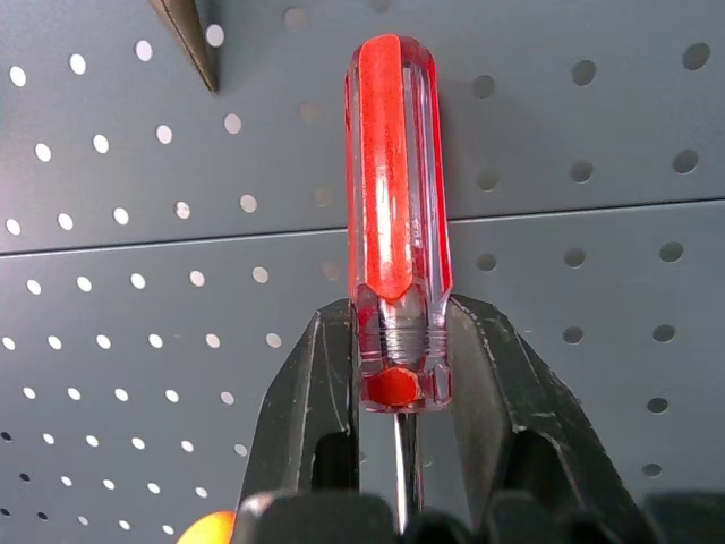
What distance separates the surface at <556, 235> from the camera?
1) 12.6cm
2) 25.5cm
1)
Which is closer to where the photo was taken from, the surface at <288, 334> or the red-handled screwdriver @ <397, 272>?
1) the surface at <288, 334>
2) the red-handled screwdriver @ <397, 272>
2)
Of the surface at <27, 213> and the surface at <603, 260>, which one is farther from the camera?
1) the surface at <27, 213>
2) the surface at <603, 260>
1)
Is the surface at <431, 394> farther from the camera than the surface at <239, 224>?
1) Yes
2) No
2)
